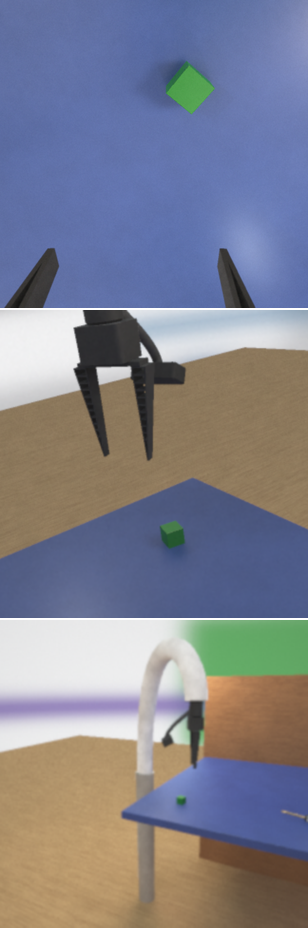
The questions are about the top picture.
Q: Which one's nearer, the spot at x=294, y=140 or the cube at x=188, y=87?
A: It looks like the cube at x=188, y=87 is nearer.
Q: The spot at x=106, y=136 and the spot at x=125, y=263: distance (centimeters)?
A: 17 cm
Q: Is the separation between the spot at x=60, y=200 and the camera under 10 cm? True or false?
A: false
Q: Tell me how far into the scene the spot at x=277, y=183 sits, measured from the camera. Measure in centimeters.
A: Its depth is about 26 cm.
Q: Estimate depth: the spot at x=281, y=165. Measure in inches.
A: 10 in from the camera.
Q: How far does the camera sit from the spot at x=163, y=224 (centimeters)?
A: Estimated at 29 cm.
